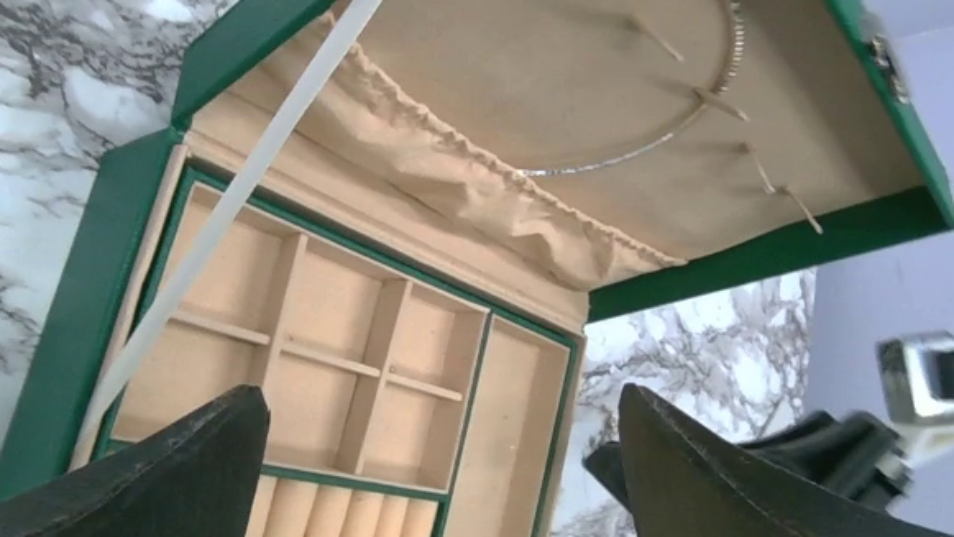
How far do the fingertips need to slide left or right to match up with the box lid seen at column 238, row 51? Left 2.2 in
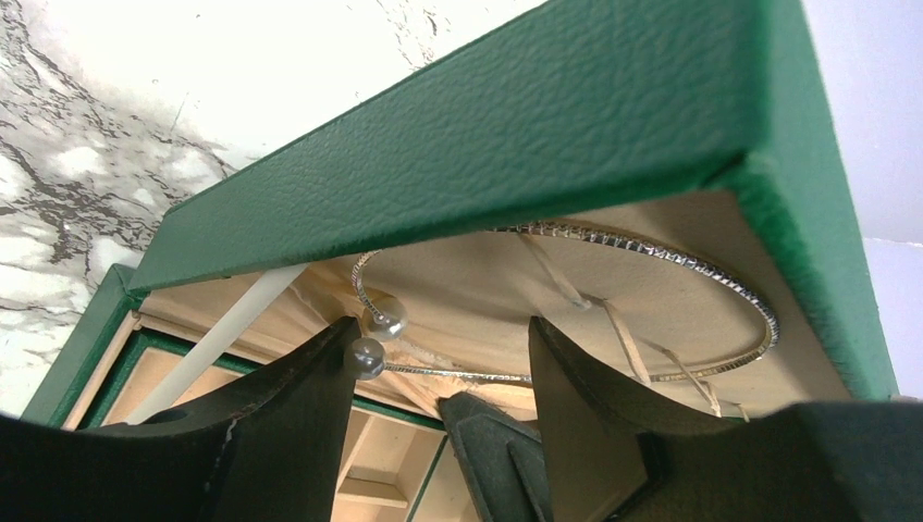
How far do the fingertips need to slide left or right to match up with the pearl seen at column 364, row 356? Left 0.9 in
